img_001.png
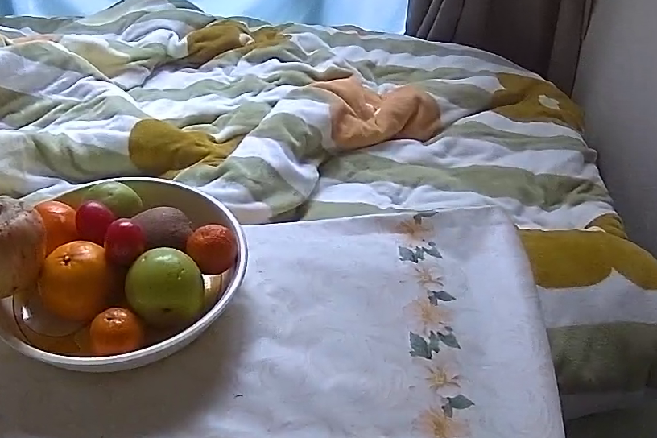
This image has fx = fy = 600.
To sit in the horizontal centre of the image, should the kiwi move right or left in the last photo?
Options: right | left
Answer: right
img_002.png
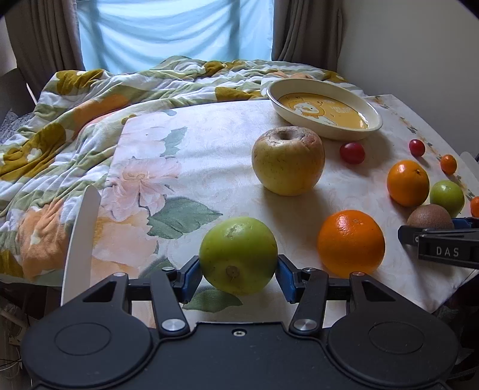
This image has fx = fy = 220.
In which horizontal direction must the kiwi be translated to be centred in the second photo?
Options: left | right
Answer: left
